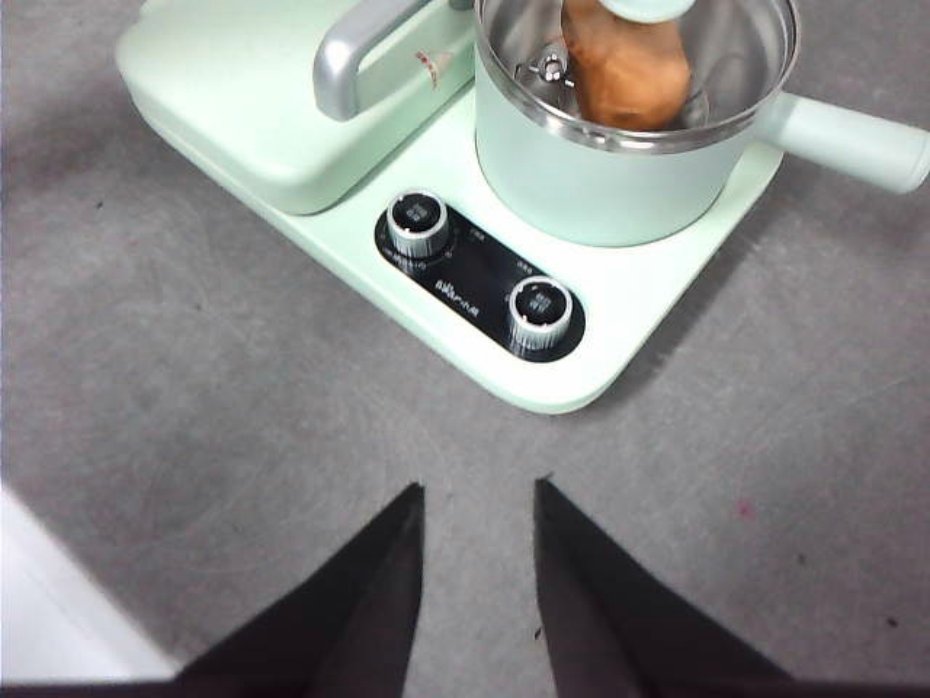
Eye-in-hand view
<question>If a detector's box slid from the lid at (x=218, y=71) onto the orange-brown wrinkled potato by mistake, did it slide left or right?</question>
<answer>right</answer>
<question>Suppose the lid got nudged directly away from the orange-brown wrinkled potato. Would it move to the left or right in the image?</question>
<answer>left</answer>
